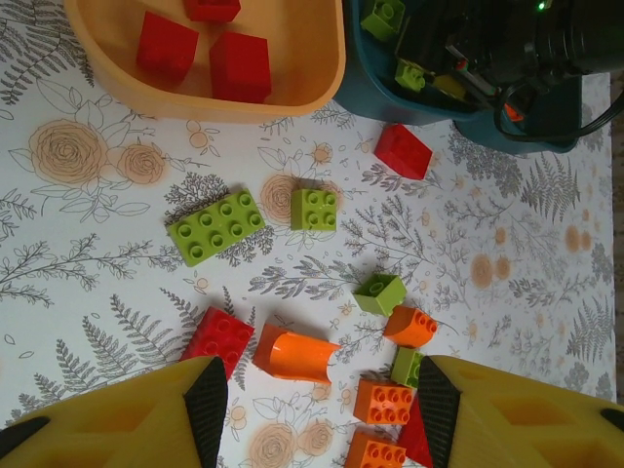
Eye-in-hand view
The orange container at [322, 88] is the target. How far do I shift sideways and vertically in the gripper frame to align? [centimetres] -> 0.2 right, 4.9 up
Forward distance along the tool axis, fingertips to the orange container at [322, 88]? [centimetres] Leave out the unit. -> 20.7
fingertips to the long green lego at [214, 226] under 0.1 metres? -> No
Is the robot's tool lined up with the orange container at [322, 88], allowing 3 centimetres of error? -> No
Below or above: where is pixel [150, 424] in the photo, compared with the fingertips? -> Below
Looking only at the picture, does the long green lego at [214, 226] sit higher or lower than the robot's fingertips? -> Higher
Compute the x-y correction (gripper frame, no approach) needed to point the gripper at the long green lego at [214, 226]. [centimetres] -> 7.2 left, 3.9 down
